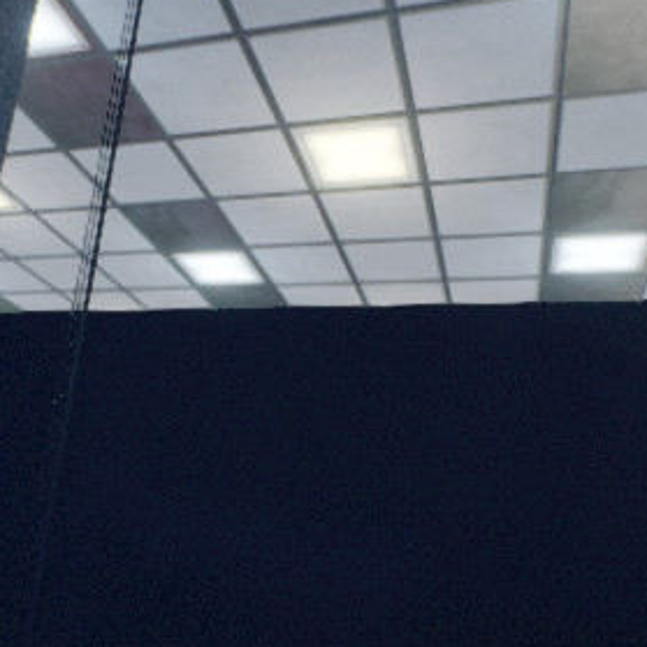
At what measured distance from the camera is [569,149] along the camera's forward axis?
5368 mm

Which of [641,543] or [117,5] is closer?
[641,543]

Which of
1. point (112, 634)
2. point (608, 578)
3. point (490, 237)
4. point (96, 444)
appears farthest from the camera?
point (490, 237)

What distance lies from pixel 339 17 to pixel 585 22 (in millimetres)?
1309

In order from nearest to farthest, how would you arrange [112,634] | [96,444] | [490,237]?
1. [112,634]
2. [96,444]
3. [490,237]

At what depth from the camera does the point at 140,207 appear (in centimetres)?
652

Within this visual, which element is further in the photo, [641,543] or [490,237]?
[490,237]

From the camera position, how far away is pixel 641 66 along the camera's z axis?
4.58 meters

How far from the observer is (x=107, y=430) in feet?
3.51

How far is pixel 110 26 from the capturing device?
14.7 feet

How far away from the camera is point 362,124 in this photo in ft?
17.1

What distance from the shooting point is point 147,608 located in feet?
3.14

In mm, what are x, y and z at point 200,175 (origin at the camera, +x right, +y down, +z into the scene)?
(-1000, -1149, 5962)

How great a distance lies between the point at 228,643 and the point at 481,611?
0.32 m

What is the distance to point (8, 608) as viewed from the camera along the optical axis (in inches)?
39.5

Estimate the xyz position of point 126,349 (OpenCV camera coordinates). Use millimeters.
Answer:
(-305, 43, 1113)

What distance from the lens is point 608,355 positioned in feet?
3.11

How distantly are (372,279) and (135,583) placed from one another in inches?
264

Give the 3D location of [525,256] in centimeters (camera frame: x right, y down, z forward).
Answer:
(176, -56, 689)

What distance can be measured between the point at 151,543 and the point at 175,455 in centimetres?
13

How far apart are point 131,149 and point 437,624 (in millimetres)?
5337

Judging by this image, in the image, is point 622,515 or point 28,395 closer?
point 622,515

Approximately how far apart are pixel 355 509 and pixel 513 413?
231 mm
